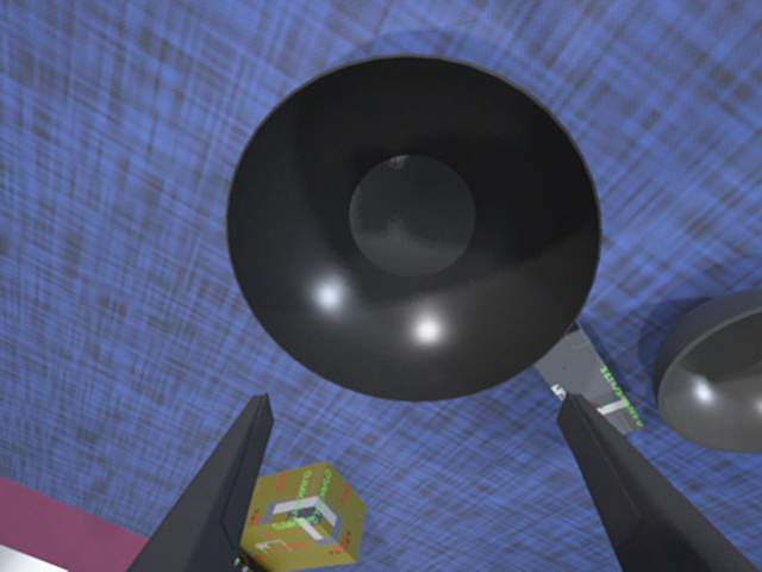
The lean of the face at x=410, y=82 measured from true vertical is 29 degrees.
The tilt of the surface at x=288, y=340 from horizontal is 86 degrees.
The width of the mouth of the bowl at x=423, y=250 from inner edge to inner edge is 16.1 cm.
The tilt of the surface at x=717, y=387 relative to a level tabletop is 42 degrees.
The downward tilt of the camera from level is 60 degrees.
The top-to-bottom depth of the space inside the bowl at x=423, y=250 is 6.7 cm.
